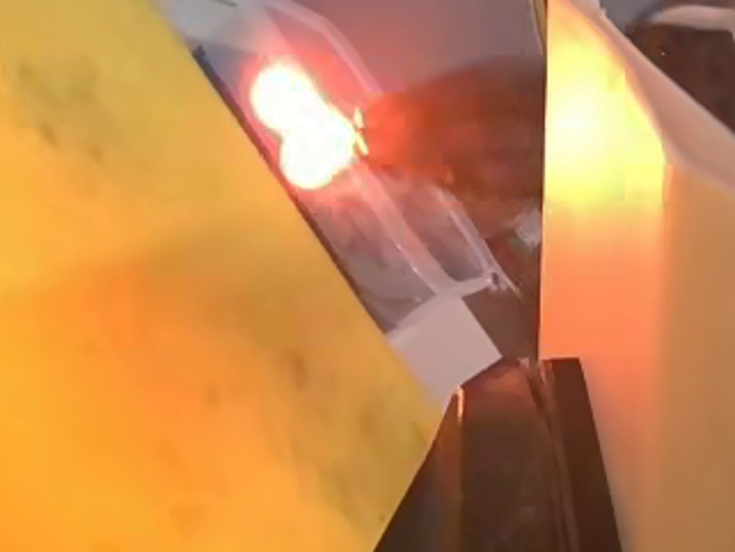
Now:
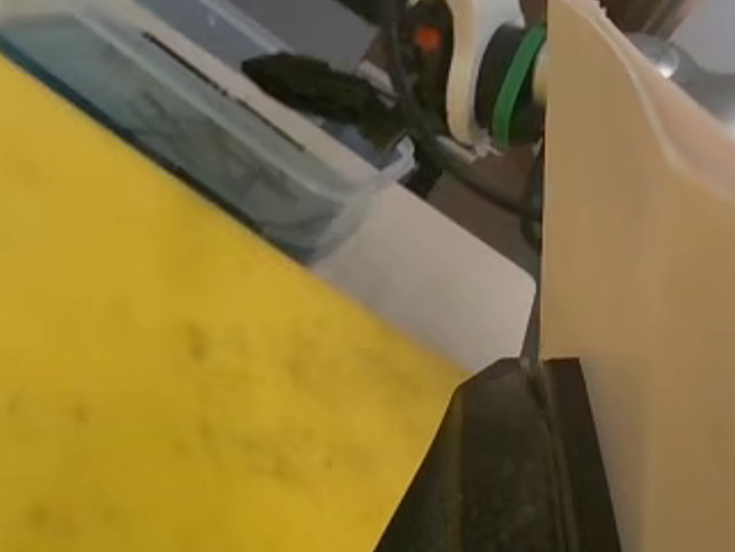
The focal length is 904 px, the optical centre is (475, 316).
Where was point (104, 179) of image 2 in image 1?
[257, 207]
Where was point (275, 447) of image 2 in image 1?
[342, 482]
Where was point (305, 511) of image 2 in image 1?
[354, 545]
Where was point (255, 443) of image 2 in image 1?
[328, 472]
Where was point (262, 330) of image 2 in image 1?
[347, 380]
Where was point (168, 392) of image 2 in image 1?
[274, 404]
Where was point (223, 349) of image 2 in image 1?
[318, 384]
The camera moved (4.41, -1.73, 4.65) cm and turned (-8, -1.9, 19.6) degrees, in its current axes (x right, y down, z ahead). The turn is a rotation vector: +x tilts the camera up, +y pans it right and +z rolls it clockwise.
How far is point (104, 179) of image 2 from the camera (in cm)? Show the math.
Match in image 1: (257, 207)
Lens distortion: small
With the camera's turn undone = (257, 207) rotated by (8, 1.9, -19.6) degrees = (238, 156)
Parallax in x = 238 - 104 = 134 px
Pixels from centre = 238 - 475 = -237 px
Depth = (focal length · move right - pixels from centre · move ahead) / parallax = (904 · 4.41 - (-237) · 4.65) / 134 = (3986.64 - (-1102.05)) / 134 = 5088.69 / 134 = 38.0 cm
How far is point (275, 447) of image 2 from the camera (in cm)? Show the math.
Match in image 1: (342, 482)
Lens distortion: small
With the camera's turn undone = (342, 482) rotated by (8, 1.9, -19.6) degrees = (415, 385)
Parallax in x = 415 - 275 = 140 px
Pixels from centre = 415 - 475 = -60 px
Depth = (focal length · move right - pixels from centre · move ahead) / parallax = (904 · 4.41 - (-60) · 4.65) / 140 = (3986.64 - (-279)) / 140 = 4265.64 / 140 = 30.5 cm
